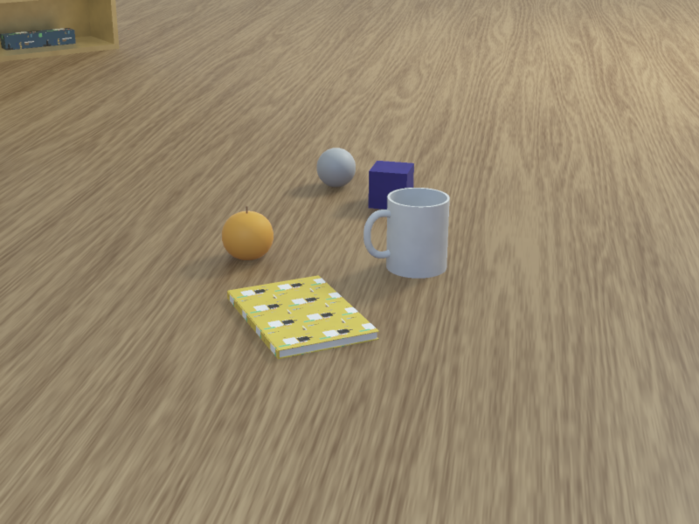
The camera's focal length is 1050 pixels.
* **camera-to-book at column 301, row 316 distance:** 1.28 m
* **the mug at column 413, row 232 distance from viewpoint:** 1.39 m
* **estimated depth of the ball at column 335, row 167:** 1.75 m
* **distance between the ball at column 335, row 167 and the cube at column 388, row 181:** 0.12 m
